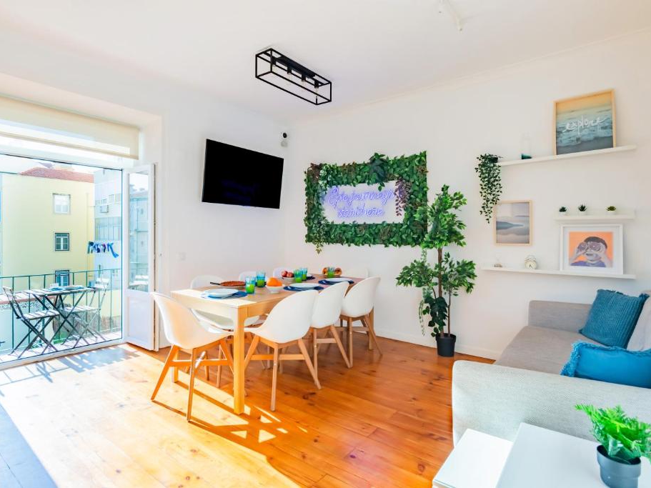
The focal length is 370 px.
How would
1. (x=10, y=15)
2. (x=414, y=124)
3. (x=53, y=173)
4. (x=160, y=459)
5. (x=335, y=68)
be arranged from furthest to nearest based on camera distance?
(x=53, y=173)
(x=414, y=124)
(x=335, y=68)
(x=10, y=15)
(x=160, y=459)

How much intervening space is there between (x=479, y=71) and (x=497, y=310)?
255 cm

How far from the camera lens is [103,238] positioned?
5.12m

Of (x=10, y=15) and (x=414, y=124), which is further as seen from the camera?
(x=414, y=124)

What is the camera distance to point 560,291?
11.6ft

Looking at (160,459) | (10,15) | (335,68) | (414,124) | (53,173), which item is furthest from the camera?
(53,173)

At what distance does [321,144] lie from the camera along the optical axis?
5384 millimetres

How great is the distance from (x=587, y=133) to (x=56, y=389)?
5.23 meters

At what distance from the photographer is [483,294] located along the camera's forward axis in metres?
4.02

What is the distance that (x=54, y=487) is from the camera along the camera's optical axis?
1.96m

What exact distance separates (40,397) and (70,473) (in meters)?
1.29

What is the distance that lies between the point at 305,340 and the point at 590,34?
4.09 meters

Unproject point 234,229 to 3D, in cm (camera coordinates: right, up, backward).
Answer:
(-125, 20, -509)

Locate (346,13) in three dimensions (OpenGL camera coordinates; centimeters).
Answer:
(17, 180, -288)

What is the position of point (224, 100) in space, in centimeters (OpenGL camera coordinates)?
(-129, 185, -477)

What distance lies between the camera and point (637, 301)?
8.85 ft

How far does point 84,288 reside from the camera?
5027 mm

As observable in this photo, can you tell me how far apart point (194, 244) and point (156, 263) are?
50 centimetres

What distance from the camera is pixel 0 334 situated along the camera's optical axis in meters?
5.37

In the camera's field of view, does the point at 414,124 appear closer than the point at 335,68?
No

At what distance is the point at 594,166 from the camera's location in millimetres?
3367

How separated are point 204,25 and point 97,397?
3.17 metres

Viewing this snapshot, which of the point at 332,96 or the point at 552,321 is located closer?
the point at 552,321
